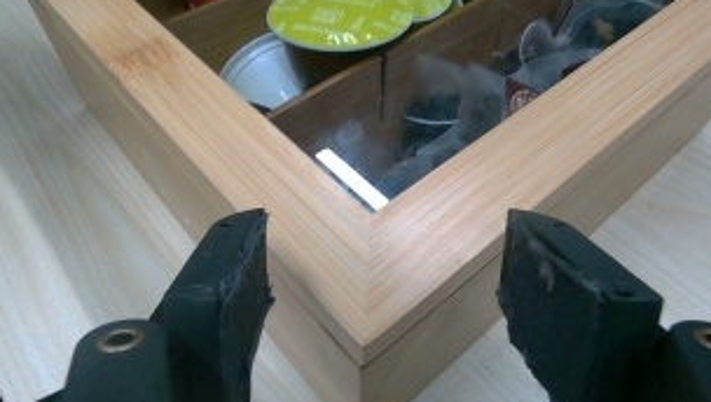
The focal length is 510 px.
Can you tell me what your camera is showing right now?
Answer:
Two black gripper fingers are in front of the corner of a wooden box with a clear window in its lid, through which divided compartments holding green-lidded pods and some wrapped items can be seen.
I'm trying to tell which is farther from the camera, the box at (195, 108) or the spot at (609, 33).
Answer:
The spot at (609, 33).
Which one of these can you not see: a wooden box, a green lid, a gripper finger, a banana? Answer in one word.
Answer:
Banana
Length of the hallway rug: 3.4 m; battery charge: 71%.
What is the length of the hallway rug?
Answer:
The hallway rug is 3.4 m long.
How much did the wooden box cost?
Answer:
I can't tell its price from the picture.
